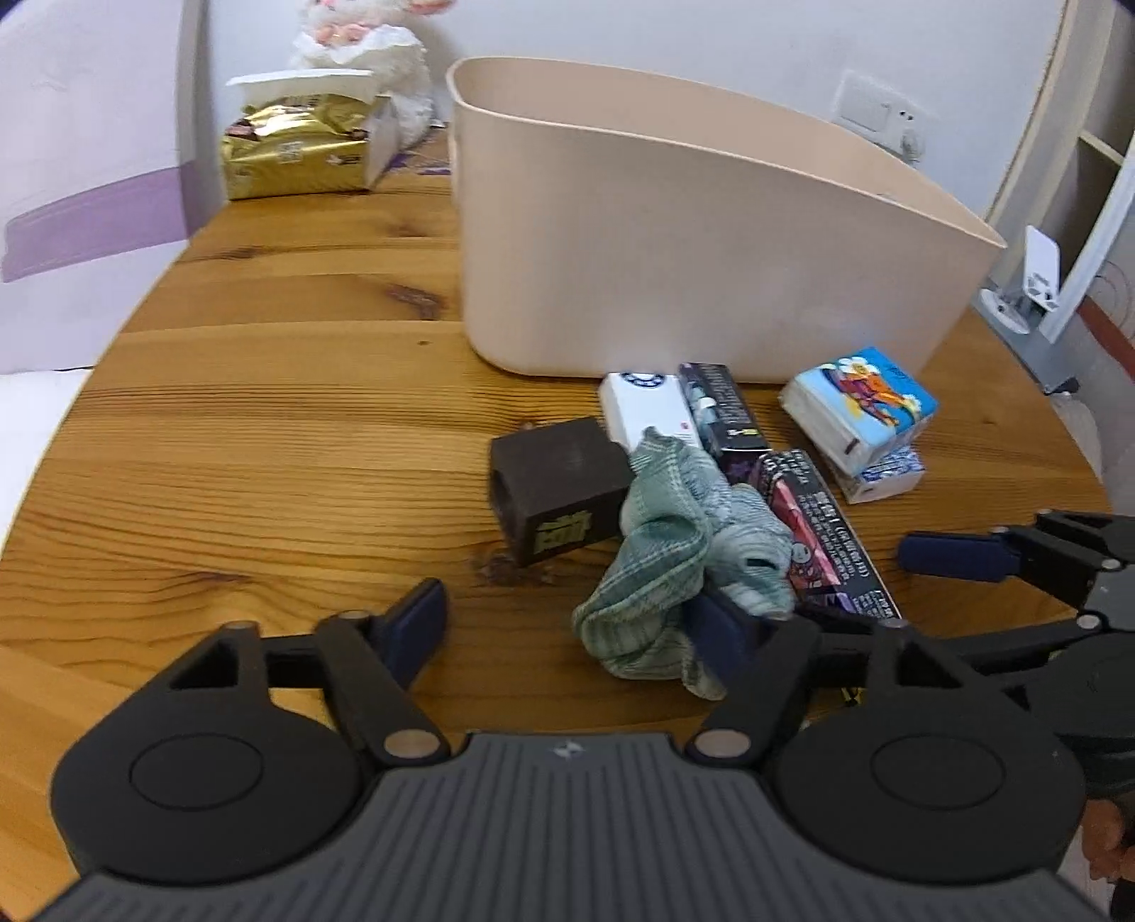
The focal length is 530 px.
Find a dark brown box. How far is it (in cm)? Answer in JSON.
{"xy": [557, 481], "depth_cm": 16.5}
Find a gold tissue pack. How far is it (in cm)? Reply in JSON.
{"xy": [313, 129], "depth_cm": 32.5}
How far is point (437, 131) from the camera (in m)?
0.490
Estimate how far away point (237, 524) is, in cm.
17.0
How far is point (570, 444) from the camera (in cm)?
17.5
